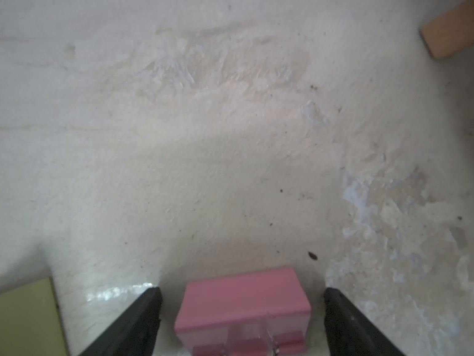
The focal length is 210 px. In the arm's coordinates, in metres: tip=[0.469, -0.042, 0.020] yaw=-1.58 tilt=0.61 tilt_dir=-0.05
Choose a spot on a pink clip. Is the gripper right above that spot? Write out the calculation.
Pink clip: pixel (243, 305)
Spot straight below the gripper: (244, 303)
Error right in the picture: about -0.001 m
Error up in the picture: about 0.004 m
Picture right, in the arm's axes = (cos(yaw), sin(yaw)) = (cos(-1.58), sin(-1.58)) = (-0.009, -1.000)
Picture up, in the arm's axes = (-sin(yaw), cos(yaw)) = (1.000, -0.009)
Move = error right * picture right + error up * picture up = -0.001 * (-0.009, -1.000) + 0.004 * (1.000, -0.009) = (0.004, 0.001) m
New position = tip + move = (0.469, -0.042) + (0.004, 0.001) = (0.473, -0.041) m
Length of the move = sqrt(0.004^2 + 0.001^2) = 0.004 m
Lined up (within 0.02 m)? 0.004 < 0.02, so yes
